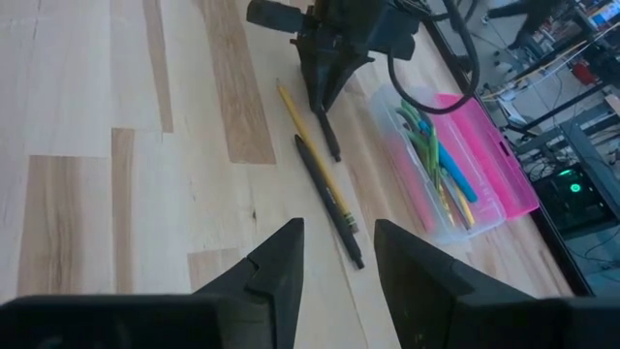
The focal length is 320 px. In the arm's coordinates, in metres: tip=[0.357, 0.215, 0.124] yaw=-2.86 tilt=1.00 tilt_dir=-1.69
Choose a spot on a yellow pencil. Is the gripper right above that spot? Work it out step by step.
Yellow pencil: pixel (295, 116)
Where the gripper would land: (215, 295)
Gap right in the picture ~ 0.059 m
Gap up in the picture ~ 0.189 m
Picture right, in the arm's axes = (cos(yaw), sin(yaw)) = (cos(-2.86), sin(-2.86)) = (-0.961, -0.278)
Picture up, in the arm's axes = (-sin(yaw), cos(yaw)) = (0.278, -0.961)
Move = gap right * picture right + gap up * picture up = 0.059 * (-0.961, -0.278) + 0.189 * (0.278, -0.961) = (-0.004, -0.198) m
Target = tip + move = (0.357, 0.215) + (-0.004, -0.198) = (0.353, 0.017) m
Length of the move = sqrt((-0.004)**2 + (-0.198)**2) = 0.198 m
Lined up (within 0.02 m)? 0.198 >= 0.02, so no
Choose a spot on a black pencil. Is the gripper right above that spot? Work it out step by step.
Black pencil: pixel (350, 242)
Where the gripper would land: (215, 295)
Gap right in the picture ~ 0.119 m
Gap up in the picture ~ 0.058 m
Picture right, in the arm's axes = (cos(yaw), sin(yaw)) = (cos(-2.86), sin(-2.86)) = (-0.961, -0.278)
Picture up, in the arm's axes = (-sin(yaw), cos(yaw)) = (0.278, -0.961)
Move = gap right * picture right + gap up * picture up = 0.119 * (-0.961, -0.278) + 0.058 * (0.278, -0.961) = (-0.098, -0.089) m
Target = tip + move = (0.357, 0.215) + (-0.098, -0.089) = (0.259, 0.126) m
Length of the move = sqrt((-0.098)**2 + (-0.089)**2) = 0.132 m
Lined up (within 0.02 m)? 0.132 >= 0.02, so no
